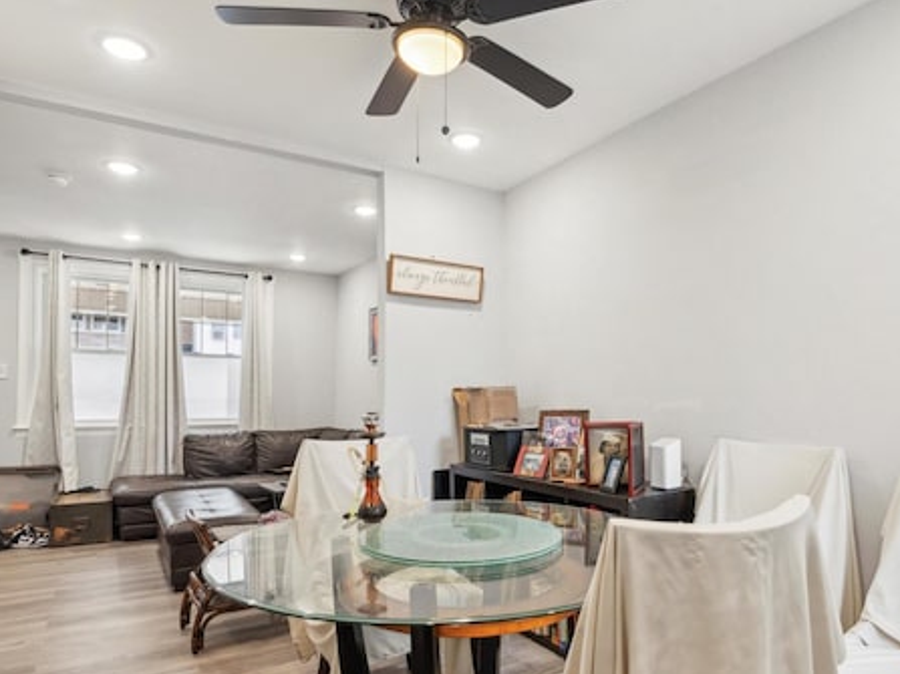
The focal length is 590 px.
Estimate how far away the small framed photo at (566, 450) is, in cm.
302.5
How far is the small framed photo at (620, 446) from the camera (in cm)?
269.3
